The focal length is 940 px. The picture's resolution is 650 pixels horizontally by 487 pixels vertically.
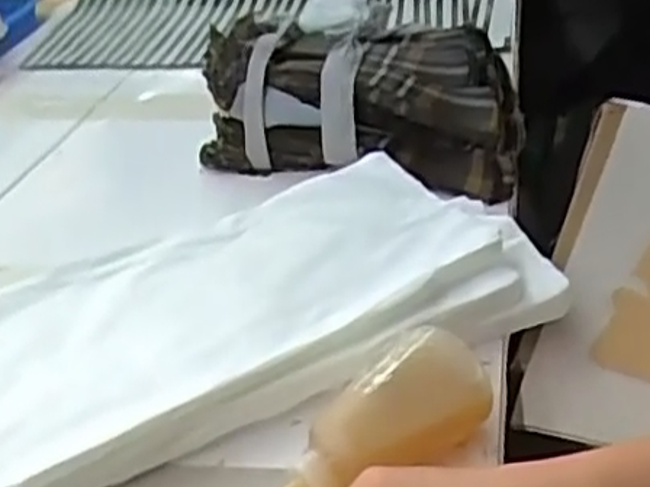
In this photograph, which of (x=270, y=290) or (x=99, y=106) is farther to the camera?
(x=99, y=106)

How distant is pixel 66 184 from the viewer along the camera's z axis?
92.7 cm

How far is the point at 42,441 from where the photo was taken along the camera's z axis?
593 millimetres

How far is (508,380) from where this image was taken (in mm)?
621

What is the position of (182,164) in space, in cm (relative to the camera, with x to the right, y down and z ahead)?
(-13.0, -7.2, 86.4)

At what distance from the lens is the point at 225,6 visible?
120.8cm

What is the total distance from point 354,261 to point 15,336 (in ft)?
0.719

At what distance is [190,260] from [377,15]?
0.336 metres

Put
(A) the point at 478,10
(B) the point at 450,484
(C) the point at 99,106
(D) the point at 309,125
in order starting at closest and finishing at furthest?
(B) the point at 450,484 < (D) the point at 309,125 < (C) the point at 99,106 < (A) the point at 478,10

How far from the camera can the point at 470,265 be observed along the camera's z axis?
614 millimetres

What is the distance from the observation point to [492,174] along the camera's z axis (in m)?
0.771

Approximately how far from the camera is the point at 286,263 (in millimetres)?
627

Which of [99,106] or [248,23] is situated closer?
[248,23]

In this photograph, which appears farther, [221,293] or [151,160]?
[151,160]

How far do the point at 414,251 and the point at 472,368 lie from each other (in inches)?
4.99

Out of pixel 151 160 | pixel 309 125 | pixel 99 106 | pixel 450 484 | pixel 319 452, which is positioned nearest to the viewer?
pixel 450 484

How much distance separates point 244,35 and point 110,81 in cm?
26.3

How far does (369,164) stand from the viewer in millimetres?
718

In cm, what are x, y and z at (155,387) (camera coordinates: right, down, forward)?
(-10.5, 9.0, 59.1)

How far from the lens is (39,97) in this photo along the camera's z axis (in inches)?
42.67

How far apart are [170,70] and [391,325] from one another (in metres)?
0.627

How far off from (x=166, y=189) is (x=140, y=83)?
0.253m

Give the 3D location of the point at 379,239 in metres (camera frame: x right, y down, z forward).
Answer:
(0.038, -0.003, 0.649)
